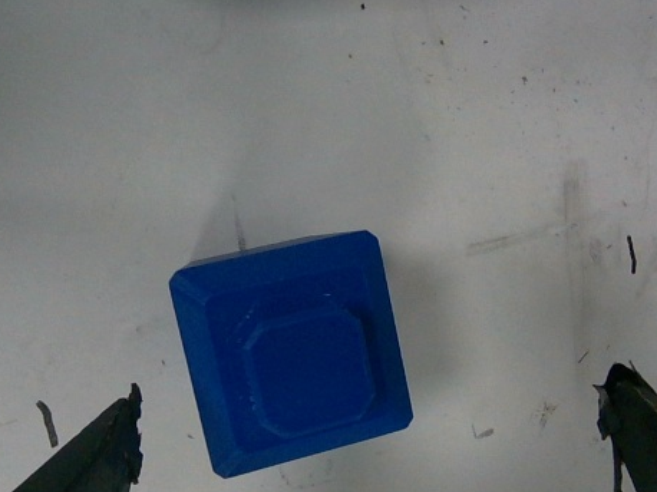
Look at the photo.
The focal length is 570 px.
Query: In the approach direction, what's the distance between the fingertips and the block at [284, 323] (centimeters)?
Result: about 1.1 cm
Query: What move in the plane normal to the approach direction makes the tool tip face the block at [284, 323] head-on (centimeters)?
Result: left by 1.1 cm, up by 0.9 cm
